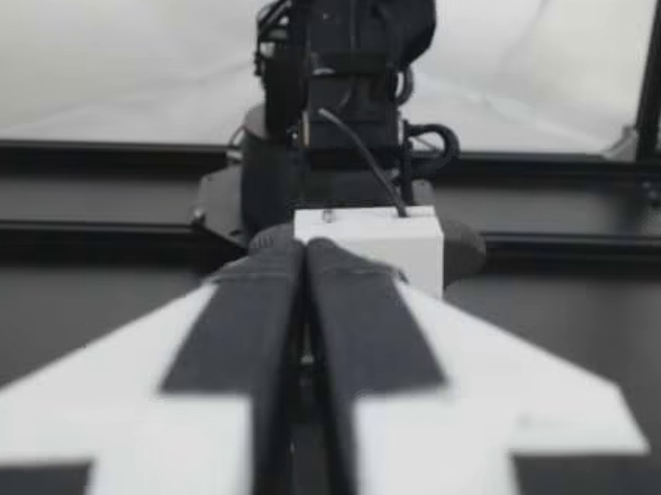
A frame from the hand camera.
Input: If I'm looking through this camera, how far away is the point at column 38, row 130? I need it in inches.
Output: 35.2 in
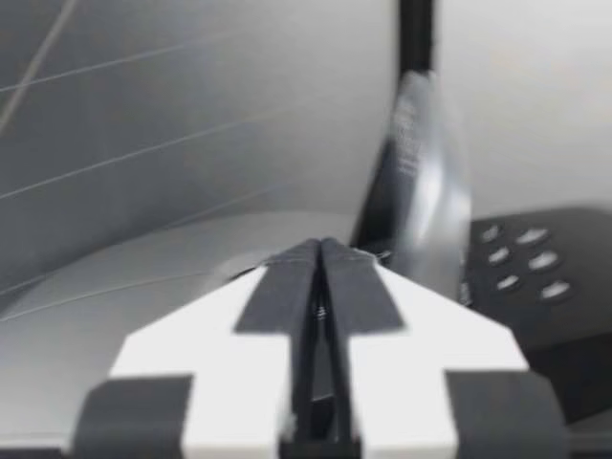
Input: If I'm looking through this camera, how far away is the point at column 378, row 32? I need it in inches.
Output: 15.1 in
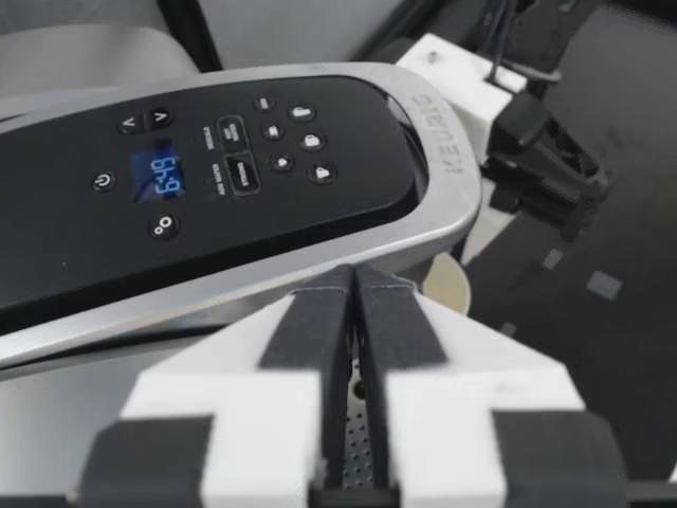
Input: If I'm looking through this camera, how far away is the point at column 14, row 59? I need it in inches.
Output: 11.5 in
